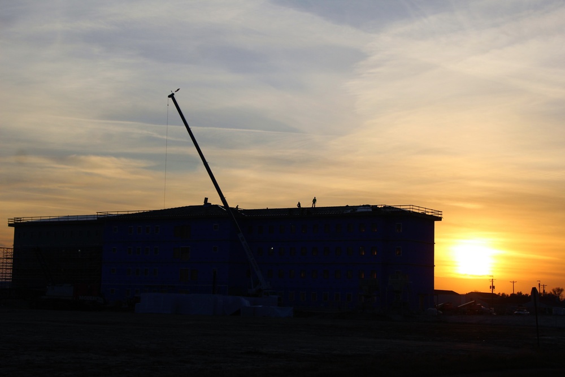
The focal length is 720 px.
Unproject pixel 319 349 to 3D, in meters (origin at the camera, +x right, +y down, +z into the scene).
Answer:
(1.40, 6.08, 27.23)

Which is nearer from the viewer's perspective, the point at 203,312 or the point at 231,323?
the point at 231,323

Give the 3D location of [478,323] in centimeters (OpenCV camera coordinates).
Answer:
(1671, 1148, 6134)

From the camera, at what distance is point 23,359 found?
20.2 m

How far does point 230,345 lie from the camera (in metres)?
28.2

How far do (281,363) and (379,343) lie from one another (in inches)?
420

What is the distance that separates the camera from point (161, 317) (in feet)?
195

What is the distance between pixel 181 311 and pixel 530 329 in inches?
1336

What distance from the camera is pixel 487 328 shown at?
5050 centimetres

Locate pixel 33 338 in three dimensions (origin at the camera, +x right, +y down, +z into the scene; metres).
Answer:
(-10.00, 6.00, 28.81)

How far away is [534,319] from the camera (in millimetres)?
73375

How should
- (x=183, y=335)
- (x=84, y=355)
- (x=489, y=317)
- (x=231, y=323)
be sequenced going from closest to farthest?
(x=84, y=355) < (x=183, y=335) < (x=231, y=323) < (x=489, y=317)

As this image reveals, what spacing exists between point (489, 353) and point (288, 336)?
11736 millimetres

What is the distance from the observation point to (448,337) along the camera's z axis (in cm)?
3722

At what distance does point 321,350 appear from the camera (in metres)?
26.7

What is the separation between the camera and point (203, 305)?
229ft

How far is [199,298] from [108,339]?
4068 centimetres

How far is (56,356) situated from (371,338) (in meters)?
17.6

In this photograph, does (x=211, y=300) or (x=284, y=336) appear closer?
(x=284, y=336)

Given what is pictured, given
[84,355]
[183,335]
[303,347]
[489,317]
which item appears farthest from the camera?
[489,317]

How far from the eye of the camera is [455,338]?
36781 millimetres

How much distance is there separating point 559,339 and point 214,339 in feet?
58.7

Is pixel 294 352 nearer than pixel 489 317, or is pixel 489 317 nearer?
pixel 294 352
